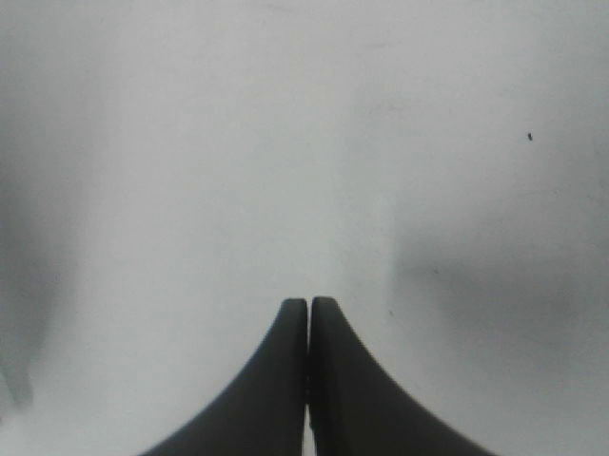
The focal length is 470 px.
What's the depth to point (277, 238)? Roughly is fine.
8 inches

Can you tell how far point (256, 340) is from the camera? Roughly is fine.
8 inches

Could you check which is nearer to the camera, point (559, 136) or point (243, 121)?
point (559, 136)

